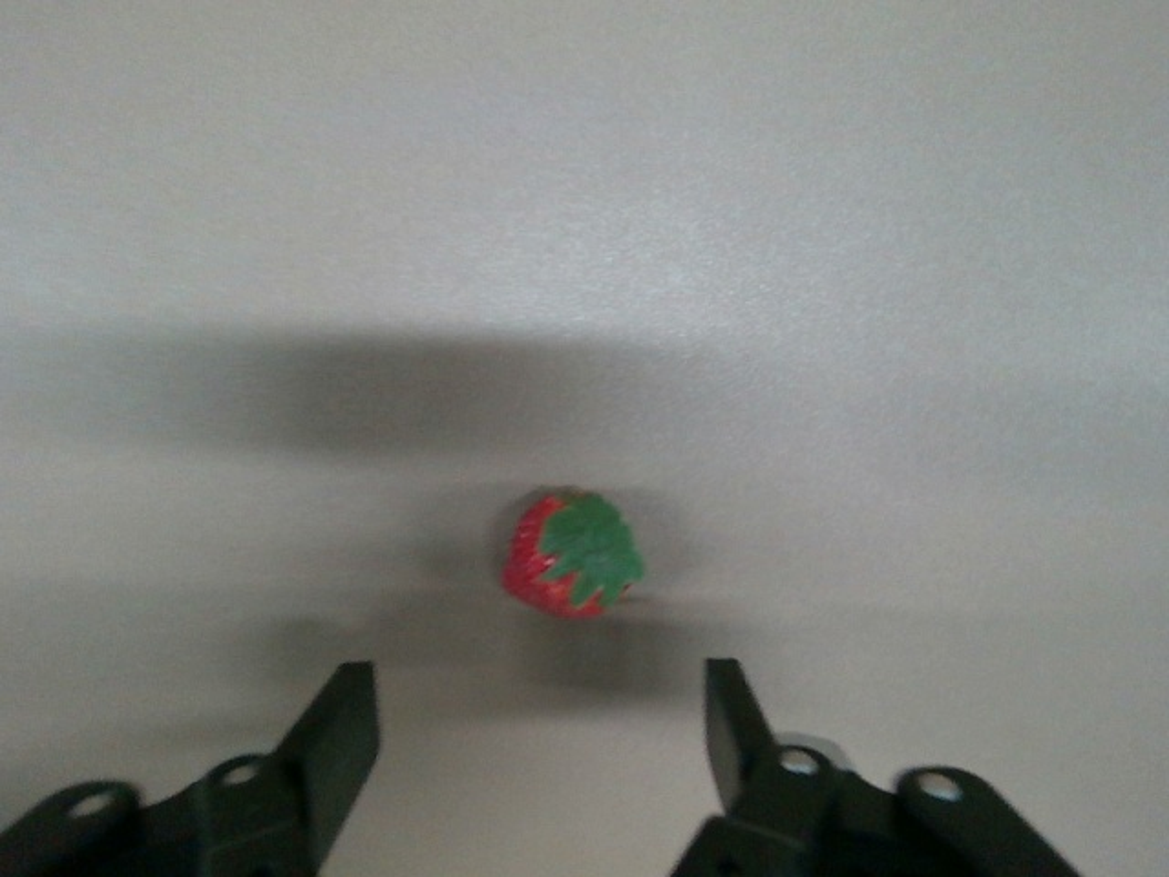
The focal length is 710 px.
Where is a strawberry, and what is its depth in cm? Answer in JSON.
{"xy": [574, 561], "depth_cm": 17.2}
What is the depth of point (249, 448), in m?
0.181
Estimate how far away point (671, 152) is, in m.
0.175
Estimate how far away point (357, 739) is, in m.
0.142
